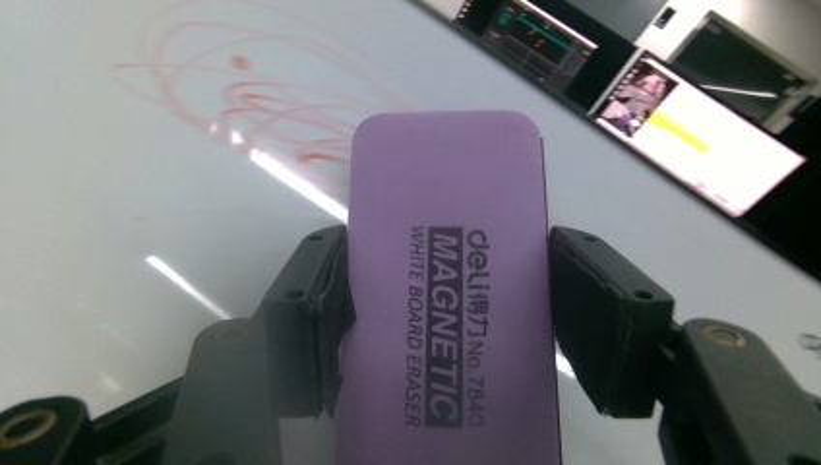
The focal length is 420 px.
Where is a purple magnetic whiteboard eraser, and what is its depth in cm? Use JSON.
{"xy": [448, 392], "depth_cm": 8.7}
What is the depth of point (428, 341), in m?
0.090
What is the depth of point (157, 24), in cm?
13.9
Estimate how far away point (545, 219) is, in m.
0.094
